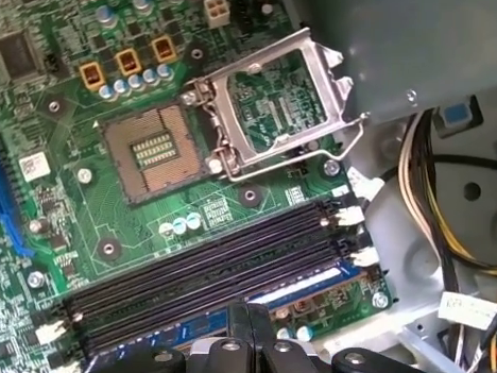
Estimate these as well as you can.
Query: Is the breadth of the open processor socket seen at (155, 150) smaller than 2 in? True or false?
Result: true
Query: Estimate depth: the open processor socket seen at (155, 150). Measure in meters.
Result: 0.206 m
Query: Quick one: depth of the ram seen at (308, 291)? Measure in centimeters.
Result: 18.1 cm
